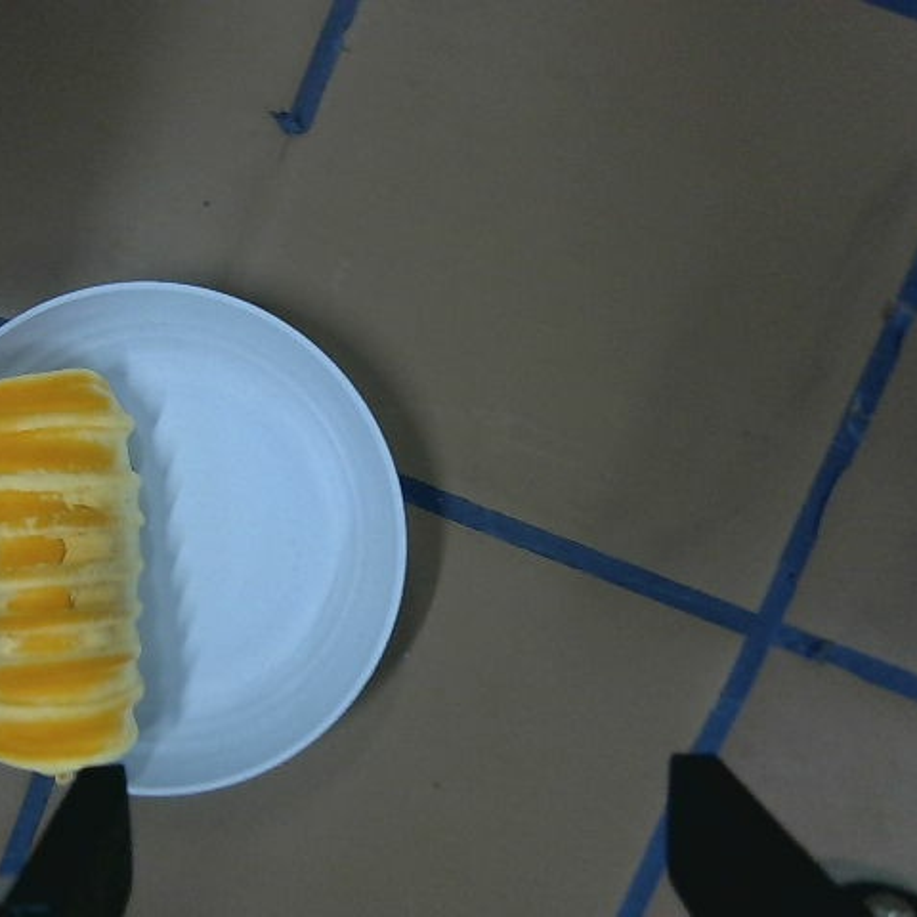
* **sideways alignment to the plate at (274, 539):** left 3.4 centimetres
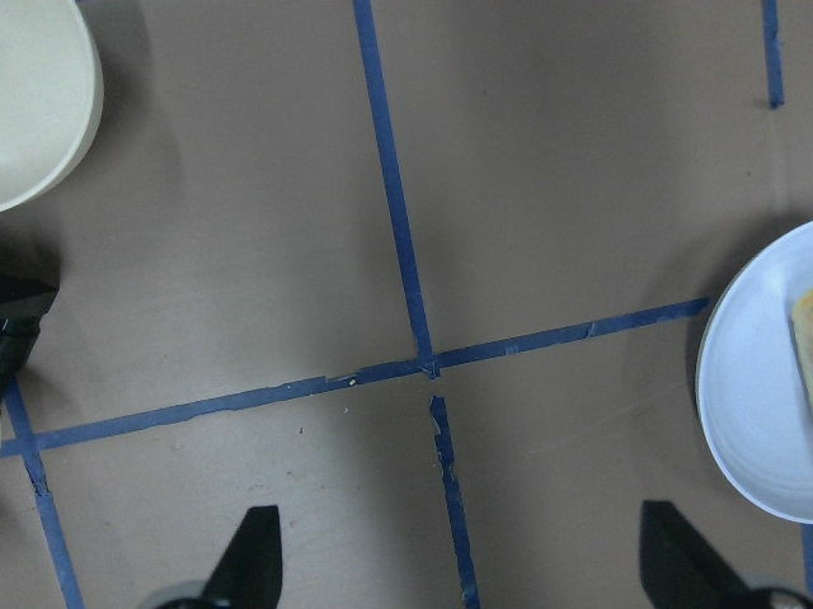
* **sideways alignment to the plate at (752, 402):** right 21.0 centimetres
